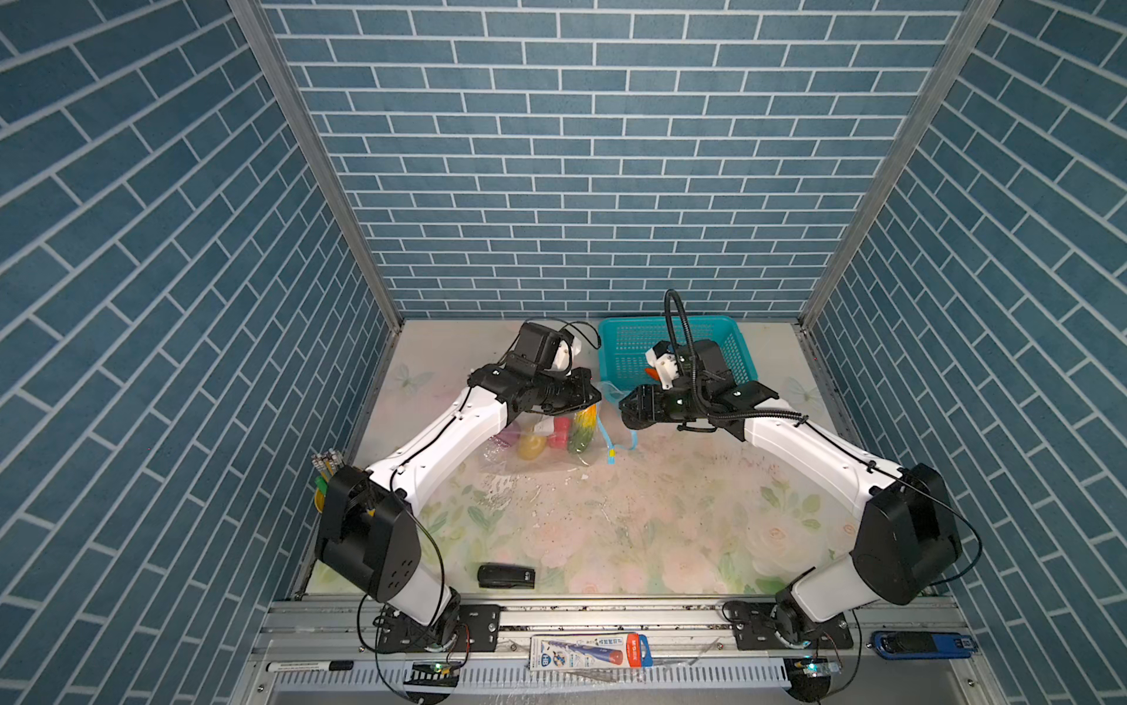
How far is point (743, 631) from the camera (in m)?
0.747
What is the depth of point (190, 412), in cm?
61.4
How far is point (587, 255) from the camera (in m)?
1.094
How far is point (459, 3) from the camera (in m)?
0.714
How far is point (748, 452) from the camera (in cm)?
97.9
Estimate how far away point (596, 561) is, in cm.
82.8
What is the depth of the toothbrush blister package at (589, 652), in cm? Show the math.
Edges: (527, 652), (651, 652)
Physical span ~ 21.0 cm
Apparent span = 651 - 527 = 124 px
Focal length ~ 430 px
Depth = focal length * physical span / apparent span = 430 * 21.0 / 124 = 72.8 cm
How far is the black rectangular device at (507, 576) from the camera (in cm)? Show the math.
Edges: (478, 576), (536, 576)
Physical span ~ 10.4 cm
Apparent span = 536 - 478 = 58 px
Depth = focal length * physical span / apparent span = 430 * 10.4 / 58 = 77.1 cm
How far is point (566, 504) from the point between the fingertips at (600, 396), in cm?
25.2
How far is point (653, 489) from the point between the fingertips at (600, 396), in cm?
26.1
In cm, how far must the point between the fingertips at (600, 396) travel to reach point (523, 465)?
26.2
